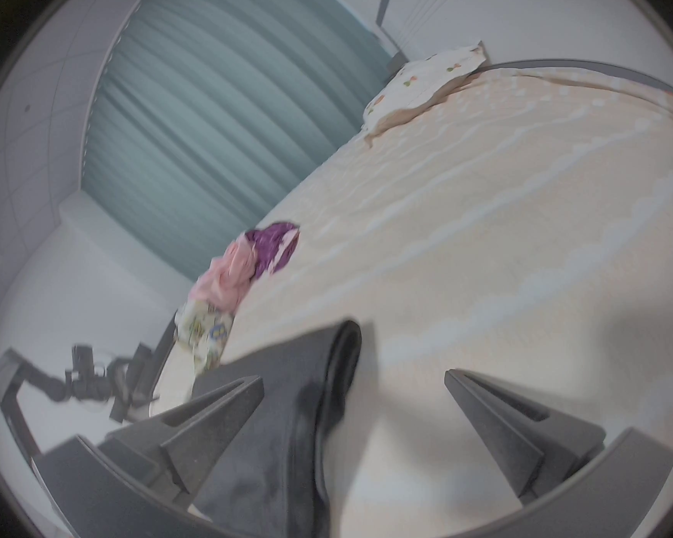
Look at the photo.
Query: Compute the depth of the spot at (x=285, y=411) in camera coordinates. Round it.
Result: The camera is 4 inches from the spot at (x=285, y=411).
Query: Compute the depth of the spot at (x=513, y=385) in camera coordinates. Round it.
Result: The camera is 2 inches from the spot at (x=513, y=385).
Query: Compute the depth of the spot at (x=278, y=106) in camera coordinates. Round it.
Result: The camera is 46 inches from the spot at (x=278, y=106).
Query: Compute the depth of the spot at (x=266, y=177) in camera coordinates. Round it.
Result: The camera is 61 inches from the spot at (x=266, y=177).
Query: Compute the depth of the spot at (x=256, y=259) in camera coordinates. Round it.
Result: The camera is 18 inches from the spot at (x=256, y=259).
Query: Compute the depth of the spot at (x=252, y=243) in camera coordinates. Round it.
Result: The camera is 19 inches from the spot at (x=252, y=243).
